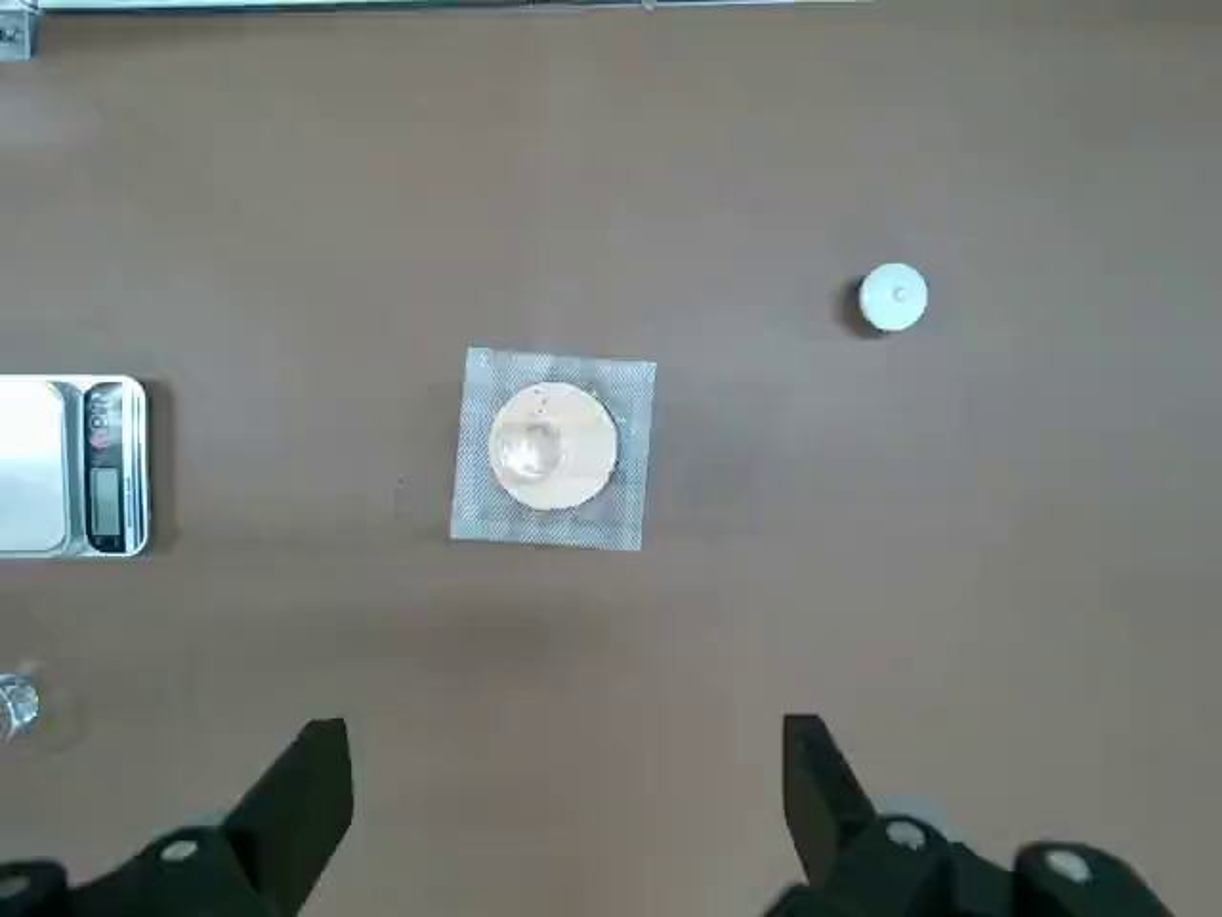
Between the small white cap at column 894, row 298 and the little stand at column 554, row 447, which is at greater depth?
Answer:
small white cap
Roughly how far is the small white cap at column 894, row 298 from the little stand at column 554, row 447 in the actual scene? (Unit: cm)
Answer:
29.4
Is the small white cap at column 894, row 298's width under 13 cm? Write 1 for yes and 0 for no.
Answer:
1
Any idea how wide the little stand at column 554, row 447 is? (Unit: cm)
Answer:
8.4
